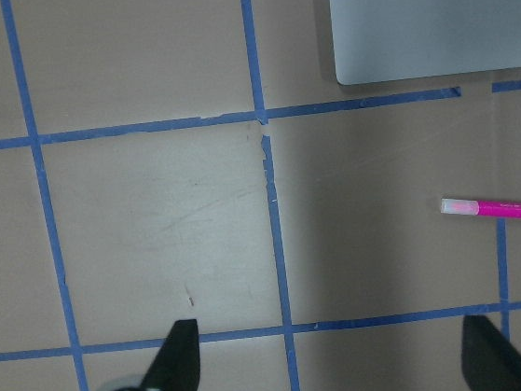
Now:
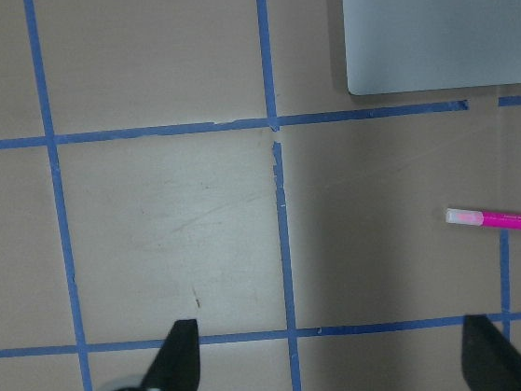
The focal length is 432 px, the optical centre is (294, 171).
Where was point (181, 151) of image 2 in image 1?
[168, 148]
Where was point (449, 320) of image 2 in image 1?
[448, 312]
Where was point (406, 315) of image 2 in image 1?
[403, 308]
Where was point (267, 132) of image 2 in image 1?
[255, 126]
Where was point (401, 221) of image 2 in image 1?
[395, 213]
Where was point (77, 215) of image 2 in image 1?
[65, 216]
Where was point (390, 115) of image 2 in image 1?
[381, 104]
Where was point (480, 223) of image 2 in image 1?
[476, 213]
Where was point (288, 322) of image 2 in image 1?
[283, 318]
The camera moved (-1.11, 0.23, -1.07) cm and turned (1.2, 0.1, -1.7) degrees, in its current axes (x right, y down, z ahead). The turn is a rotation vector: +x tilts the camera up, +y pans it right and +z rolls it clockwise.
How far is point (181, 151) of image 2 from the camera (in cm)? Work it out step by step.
Match in image 1: (168, 148)
Lens distortion: small
Without the rotation = (168, 148) rotated by (-1.2, -0.1, 1.7) degrees = (168, 153)
Shift in x = 168 − 181 = -13 px
Pixels from centre = 168 − 294 = -126 px
Depth = (focal length × move right − pixels from centre × move ahead) / shift = (432 × (-1.11) − (-126) × (-1.07)) / (-13) = (-479.52 − 134.82) / (-13) = -614.34 / (-13) = 47.3 cm
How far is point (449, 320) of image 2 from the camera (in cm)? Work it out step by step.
Match in image 1: (448, 312)
Lens distortion: small
Without the rotation = (448, 312) rotated by (-1.2, -0.1, 1.7) degrees = (444, 327)
Shift in y = 327 − 320 = 7 px, too small to triangulate
Estimated depth ≈ 48.8 cm
